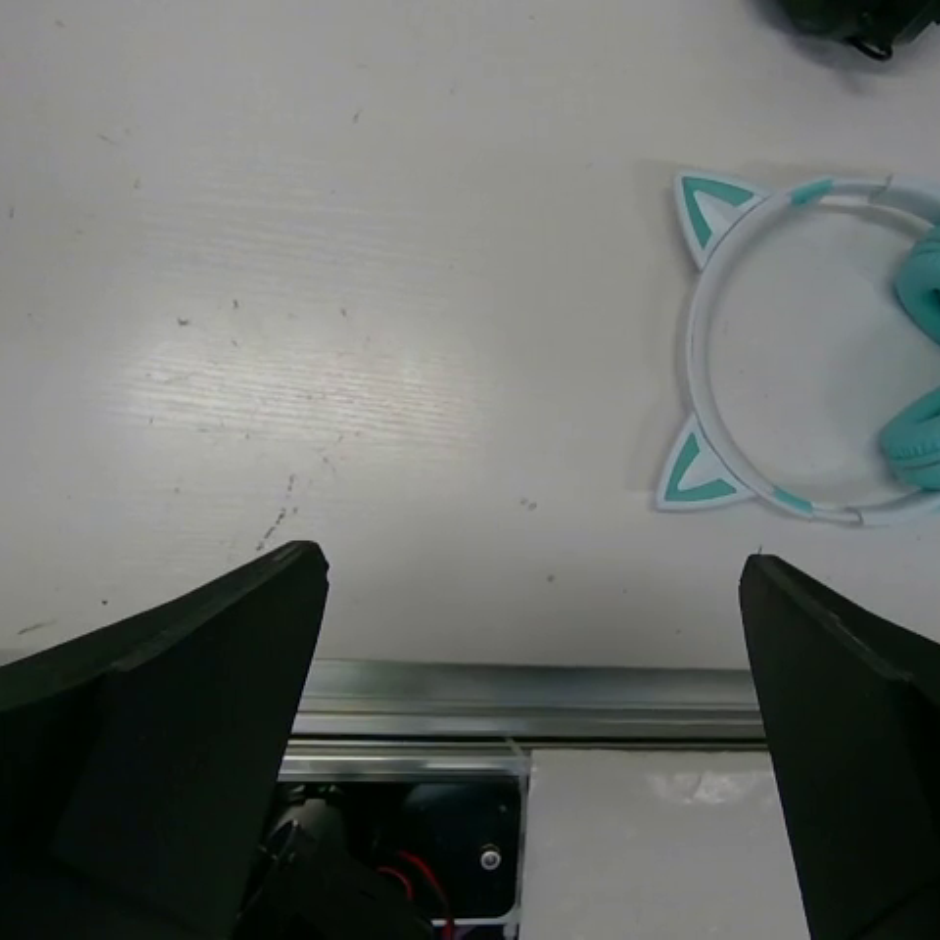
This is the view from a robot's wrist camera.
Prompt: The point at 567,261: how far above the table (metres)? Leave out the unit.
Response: 0.000

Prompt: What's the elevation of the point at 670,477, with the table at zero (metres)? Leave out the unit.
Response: 0.019

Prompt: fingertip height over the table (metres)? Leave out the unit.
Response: 0.244

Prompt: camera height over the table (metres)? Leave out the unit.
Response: 0.392

